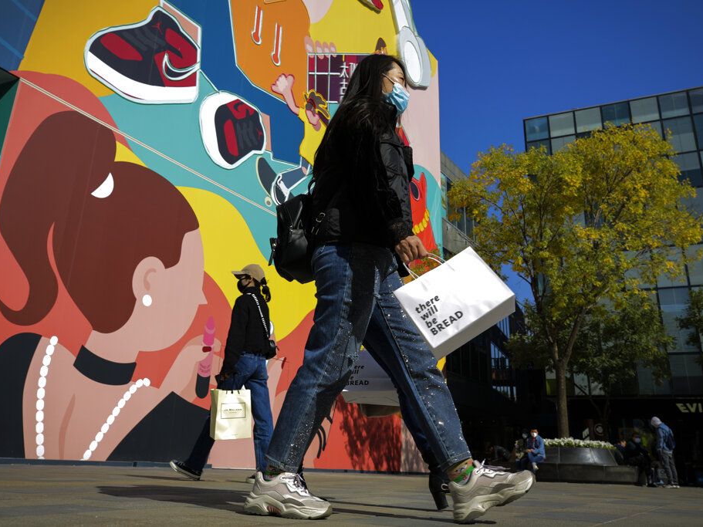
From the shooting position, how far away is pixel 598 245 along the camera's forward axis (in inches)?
571

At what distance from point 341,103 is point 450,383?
25.8m

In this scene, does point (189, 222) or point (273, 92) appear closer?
point (189, 222)

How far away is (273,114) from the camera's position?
1226 centimetres

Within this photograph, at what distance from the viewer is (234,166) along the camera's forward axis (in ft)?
35.5

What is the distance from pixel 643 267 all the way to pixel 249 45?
11562 mm

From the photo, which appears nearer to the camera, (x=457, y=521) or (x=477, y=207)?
(x=457, y=521)

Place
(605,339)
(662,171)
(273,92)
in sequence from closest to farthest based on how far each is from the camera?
(273,92) → (662,171) → (605,339)

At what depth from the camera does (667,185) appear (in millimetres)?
14476

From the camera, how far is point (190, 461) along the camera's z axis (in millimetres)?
5201

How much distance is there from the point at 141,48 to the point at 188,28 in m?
1.45

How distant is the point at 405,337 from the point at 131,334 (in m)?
6.42

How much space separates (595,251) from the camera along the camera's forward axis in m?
14.0

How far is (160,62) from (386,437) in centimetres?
1175

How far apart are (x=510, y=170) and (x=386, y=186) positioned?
13.0 meters

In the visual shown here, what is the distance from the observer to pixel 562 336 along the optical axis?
24.6 metres

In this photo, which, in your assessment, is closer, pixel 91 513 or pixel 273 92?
pixel 91 513

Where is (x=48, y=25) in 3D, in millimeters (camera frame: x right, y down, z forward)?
(-3832, -3006, 7133)

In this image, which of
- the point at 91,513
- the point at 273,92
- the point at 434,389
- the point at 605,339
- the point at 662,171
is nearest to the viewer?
the point at 91,513

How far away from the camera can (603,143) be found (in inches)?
579

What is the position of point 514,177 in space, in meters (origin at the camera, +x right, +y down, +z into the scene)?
(4.26, -2.24, 14.41)

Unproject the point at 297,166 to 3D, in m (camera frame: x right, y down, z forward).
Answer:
(-1.25, -2.25, 12.91)

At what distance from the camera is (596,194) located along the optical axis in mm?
14916
